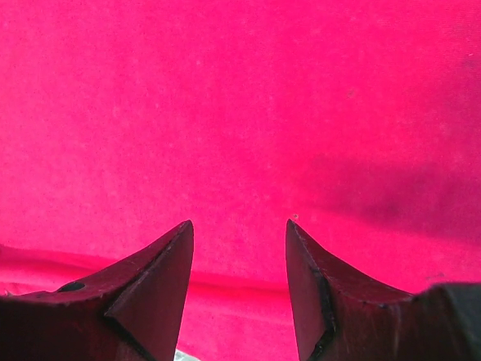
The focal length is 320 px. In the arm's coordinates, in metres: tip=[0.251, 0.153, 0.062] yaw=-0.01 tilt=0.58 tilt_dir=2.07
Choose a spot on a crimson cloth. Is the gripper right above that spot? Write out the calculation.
Crimson cloth: at (342, 114)
Spot straight below the gripper: (268, 190)
Error right in the picture ≈ 0.040 m
Error up in the picture ≈ 0.046 m
Picture right, in the arm's axes = (cos(yaw), sin(yaw)) = (cos(-0.01), sin(-0.01)) = (1.000, -0.010)
Picture up, in the arm's axes = (-sin(yaw), cos(yaw)) = (0.010, 1.000)
Move = error right × picture right + error up × picture up = 0.040 × (1.000, -0.010) + 0.046 × (0.010, 1.000) = (0.040, 0.046) m
Goal = tip + move = (0.251, 0.153) + (0.040, 0.046) = (0.291, 0.199) m
Length of the move = √(0.040² + 0.046²) = 0.061 m
Lined up (within 0.02 m)? 0.061 ≥ 0.02, so no
